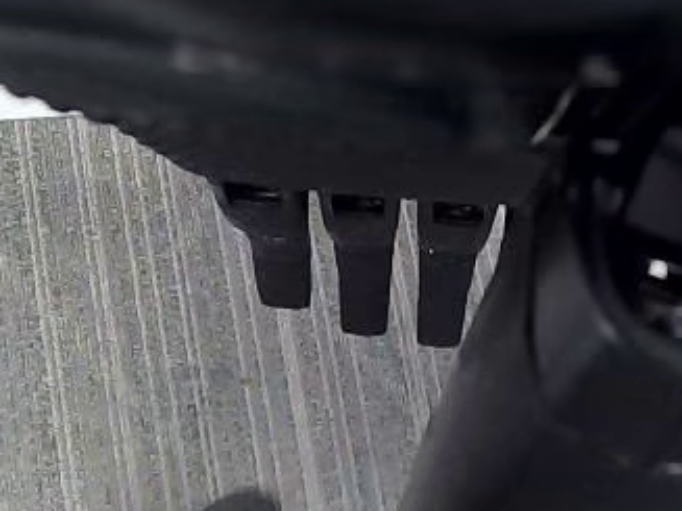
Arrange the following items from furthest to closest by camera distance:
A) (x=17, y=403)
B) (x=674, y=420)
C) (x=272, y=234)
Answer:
(x=17, y=403), (x=272, y=234), (x=674, y=420)

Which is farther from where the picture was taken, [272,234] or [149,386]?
[149,386]

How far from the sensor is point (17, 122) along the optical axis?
670 millimetres

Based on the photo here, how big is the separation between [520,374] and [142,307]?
604 millimetres

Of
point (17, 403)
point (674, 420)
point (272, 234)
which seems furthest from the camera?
point (17, 403)

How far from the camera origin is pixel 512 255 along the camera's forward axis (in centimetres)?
6.2

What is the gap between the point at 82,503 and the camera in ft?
1.904

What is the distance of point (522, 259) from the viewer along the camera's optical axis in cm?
5.9

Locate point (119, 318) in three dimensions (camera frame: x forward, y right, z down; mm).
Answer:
(623, -197, 61)

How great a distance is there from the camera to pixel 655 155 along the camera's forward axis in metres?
0.052

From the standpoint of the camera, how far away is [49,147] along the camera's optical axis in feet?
2.179

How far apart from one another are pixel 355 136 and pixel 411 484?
0.045 metres

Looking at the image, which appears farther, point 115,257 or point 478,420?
point 115,257

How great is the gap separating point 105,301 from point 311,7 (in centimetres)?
61.5

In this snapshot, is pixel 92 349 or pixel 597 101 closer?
pixel 597 101

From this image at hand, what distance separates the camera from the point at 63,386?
60.7 centimetres

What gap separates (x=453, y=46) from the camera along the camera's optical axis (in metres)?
0.052

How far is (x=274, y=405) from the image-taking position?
60.3 cm

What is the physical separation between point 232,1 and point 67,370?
61.7 cm

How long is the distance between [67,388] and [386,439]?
0.286 m

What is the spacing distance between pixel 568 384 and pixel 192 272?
604mm

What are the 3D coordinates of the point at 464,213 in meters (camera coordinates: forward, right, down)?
(0.107, 0.021, -0.007)

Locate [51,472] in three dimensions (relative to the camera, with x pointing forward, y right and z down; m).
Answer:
(0.588, -0.249, 0.192)
